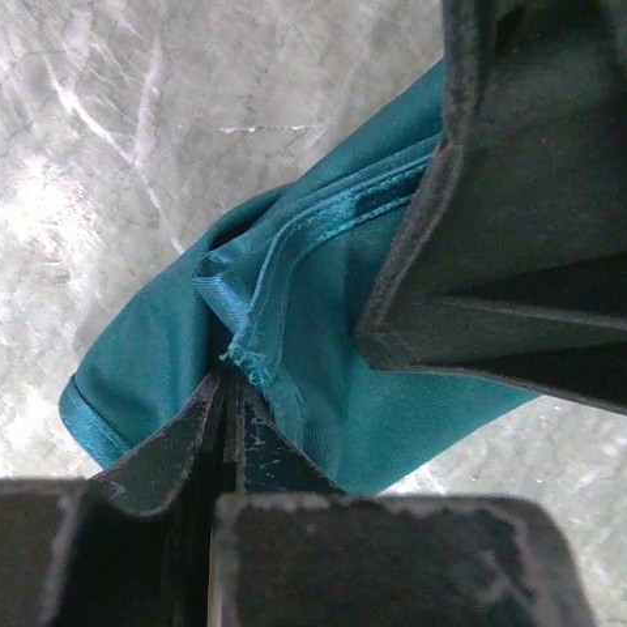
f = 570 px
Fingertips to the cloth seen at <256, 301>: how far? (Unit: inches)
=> 1.3 inches
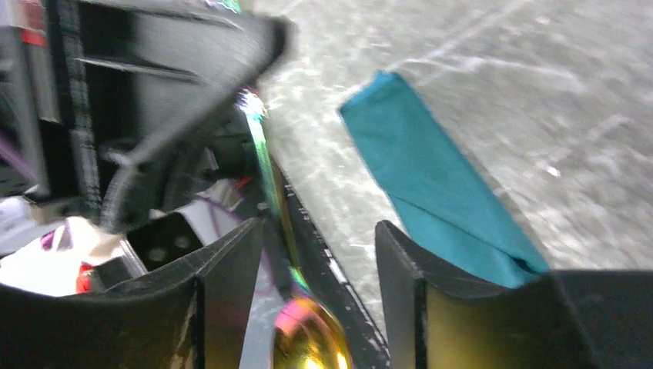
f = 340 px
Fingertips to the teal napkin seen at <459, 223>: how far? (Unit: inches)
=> 8.1 inches
